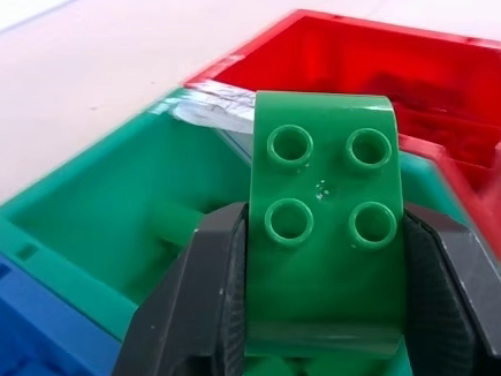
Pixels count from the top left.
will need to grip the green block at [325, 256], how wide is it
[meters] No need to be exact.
0.03
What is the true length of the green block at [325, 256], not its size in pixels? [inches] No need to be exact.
2
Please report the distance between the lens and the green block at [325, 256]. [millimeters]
90
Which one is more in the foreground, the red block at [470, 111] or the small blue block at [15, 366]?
small blue block
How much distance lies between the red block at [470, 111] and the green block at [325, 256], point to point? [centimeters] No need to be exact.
22
